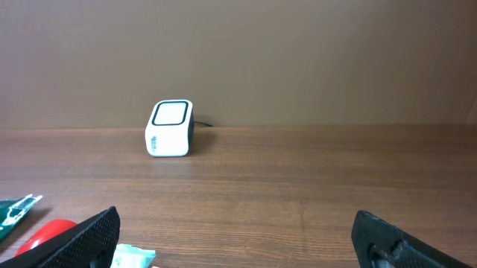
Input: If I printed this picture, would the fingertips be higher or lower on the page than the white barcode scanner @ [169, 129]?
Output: lower
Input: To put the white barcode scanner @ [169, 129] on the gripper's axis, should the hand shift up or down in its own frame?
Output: down
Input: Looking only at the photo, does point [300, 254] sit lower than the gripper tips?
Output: yes
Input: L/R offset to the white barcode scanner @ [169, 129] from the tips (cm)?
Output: left by 13.9 centimetres
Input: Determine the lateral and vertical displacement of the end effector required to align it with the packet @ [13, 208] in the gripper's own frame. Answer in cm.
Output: left by 32.7 centimetres; down by 17.5 centimetres
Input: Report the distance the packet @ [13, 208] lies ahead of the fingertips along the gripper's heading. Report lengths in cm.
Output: 20.0 centimetres
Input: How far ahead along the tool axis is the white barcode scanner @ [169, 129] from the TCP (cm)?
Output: 37.9 centimetres
